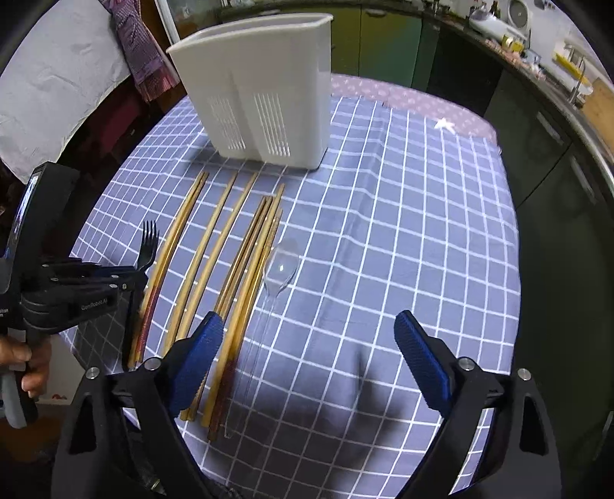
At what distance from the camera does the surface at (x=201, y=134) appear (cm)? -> 29.8 cm.
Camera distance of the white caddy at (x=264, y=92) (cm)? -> 16.2 cm.
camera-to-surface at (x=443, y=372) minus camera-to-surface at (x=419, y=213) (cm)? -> -15.3 cm.
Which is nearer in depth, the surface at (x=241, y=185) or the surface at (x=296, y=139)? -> The surface at (x=296, y=139).
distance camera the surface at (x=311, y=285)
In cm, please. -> 19.7 cm.
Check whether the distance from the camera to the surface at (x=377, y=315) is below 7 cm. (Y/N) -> N.
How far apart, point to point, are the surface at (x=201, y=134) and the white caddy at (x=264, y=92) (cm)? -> 18.7 cm.
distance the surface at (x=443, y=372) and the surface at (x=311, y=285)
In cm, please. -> 14.1 cm.
